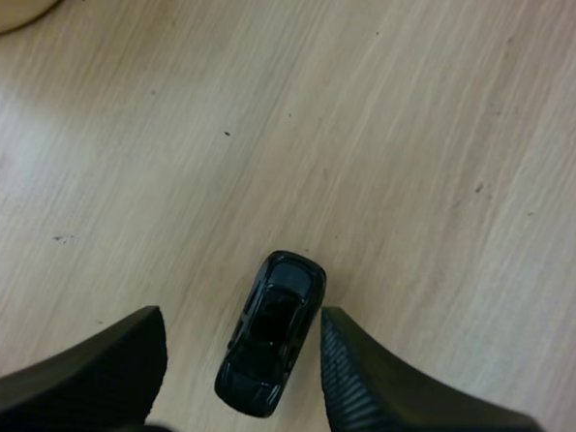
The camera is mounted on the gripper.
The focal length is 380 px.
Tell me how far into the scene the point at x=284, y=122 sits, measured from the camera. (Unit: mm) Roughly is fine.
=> About 170 mm
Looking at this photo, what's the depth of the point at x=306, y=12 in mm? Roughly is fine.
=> About 173 mm
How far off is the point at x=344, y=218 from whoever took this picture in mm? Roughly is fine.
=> About 163 mm
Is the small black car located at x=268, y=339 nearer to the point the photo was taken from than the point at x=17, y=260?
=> Yes
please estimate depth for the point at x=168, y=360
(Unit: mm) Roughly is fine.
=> About 167 mm
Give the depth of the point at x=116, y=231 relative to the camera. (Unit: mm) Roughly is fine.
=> About 175 mm
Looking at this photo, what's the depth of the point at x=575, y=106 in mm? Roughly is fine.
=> About 156 mm
